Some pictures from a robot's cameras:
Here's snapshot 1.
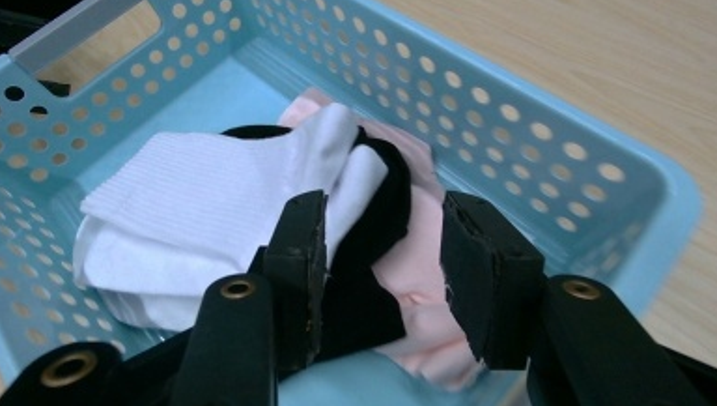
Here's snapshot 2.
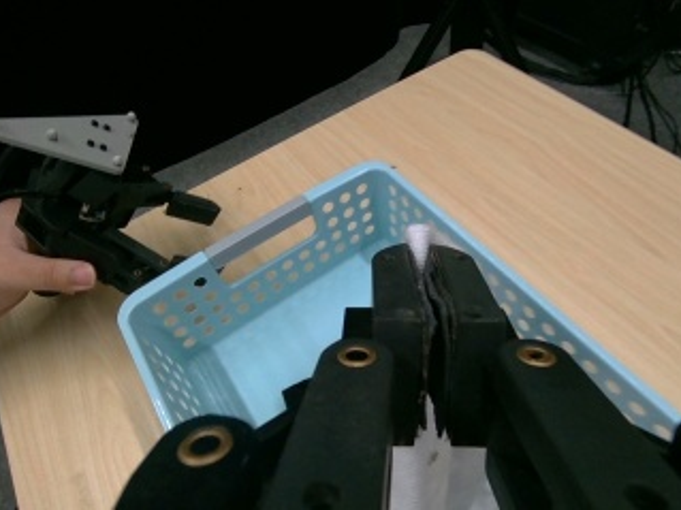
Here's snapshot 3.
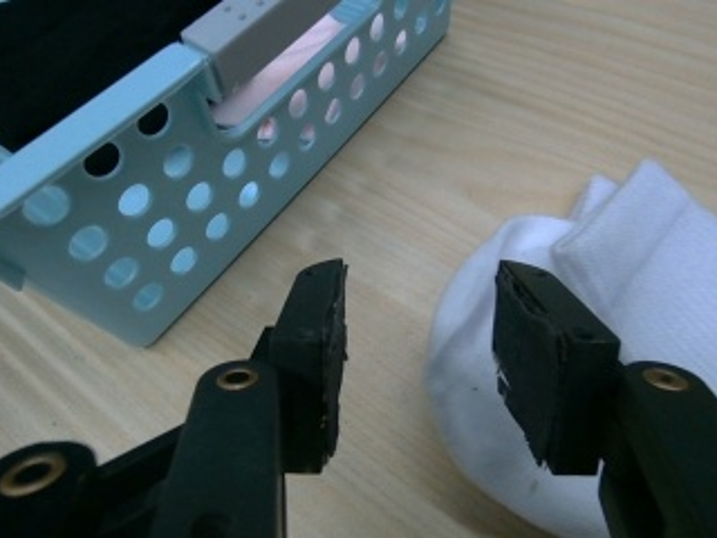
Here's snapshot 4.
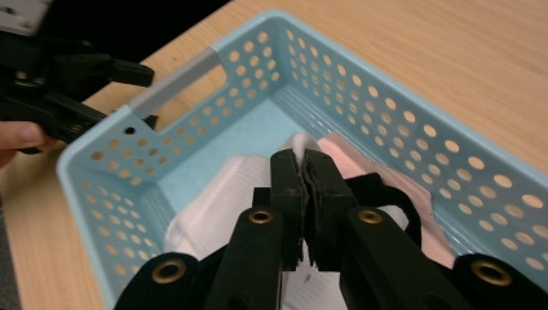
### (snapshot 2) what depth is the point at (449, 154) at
464 mm.

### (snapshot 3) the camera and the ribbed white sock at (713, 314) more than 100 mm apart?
Yes.

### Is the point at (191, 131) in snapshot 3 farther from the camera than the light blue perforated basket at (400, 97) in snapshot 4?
No.

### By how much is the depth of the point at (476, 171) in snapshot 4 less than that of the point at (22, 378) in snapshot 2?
222 mm.

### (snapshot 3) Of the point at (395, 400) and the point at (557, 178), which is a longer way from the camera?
The point at (557, 178).

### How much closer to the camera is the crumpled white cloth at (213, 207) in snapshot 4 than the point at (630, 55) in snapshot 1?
36 mm.

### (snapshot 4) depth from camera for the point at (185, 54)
362 mm.

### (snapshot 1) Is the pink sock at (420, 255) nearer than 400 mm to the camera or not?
Yes.

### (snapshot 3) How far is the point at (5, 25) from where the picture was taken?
225 mm.

